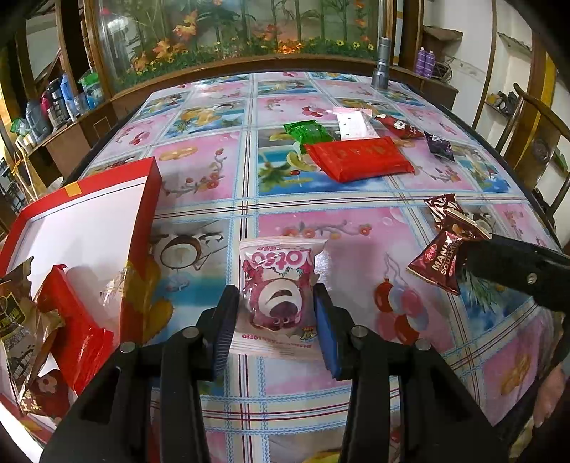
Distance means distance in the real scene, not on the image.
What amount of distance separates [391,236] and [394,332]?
75 millimetres

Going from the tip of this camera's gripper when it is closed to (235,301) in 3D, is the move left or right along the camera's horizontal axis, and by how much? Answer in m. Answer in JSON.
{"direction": "left", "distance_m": 0.019}

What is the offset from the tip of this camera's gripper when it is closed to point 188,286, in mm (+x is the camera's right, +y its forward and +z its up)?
(-56, 5, 0)

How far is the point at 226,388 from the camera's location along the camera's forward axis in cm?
9.5

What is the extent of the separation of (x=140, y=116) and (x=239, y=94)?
9.22 inches

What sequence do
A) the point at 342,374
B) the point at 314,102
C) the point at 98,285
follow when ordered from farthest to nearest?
the point at 314,102, the point at 98,285, the point at 342,374

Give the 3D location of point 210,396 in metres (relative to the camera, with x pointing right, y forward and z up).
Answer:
(-0.035, 0.092, -0.089)

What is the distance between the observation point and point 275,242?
0.401 feet

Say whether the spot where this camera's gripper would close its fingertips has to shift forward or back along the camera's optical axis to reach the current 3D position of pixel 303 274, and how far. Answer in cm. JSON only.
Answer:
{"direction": "back", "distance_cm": 2.2}

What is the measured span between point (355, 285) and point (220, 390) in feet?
0.336

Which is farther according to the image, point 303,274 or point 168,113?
point 168,113

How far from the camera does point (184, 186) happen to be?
200mm

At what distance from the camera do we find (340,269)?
0.138 m

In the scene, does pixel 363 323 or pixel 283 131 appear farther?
pixel 283 131

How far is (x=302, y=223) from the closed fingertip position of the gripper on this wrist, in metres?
0.058

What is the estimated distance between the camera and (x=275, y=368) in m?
0.102

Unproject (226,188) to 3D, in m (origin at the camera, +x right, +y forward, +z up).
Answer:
(-0.044, 0.194, 0.041)

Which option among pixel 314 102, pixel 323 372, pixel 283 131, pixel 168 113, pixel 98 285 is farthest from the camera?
pixel 168 113

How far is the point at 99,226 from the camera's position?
0.163m

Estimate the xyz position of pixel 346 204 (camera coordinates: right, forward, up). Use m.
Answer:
(0.060, 0.174, 0.023)

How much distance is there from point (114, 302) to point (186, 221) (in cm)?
9.1

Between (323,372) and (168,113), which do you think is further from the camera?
(168,113)

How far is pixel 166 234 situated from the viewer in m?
0.163

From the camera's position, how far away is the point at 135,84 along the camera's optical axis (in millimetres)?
909

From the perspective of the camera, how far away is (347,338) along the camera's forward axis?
7.4cm

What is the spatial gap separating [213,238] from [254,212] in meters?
0.038

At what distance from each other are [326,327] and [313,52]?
4.793 feet
